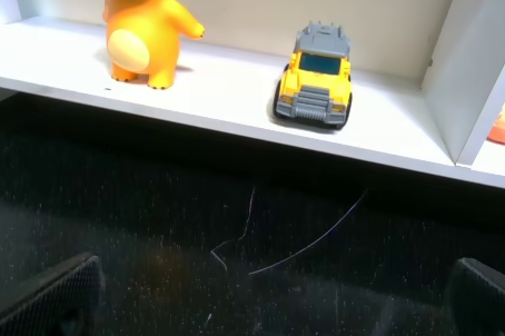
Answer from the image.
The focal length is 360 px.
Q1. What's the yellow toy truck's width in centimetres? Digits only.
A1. 5

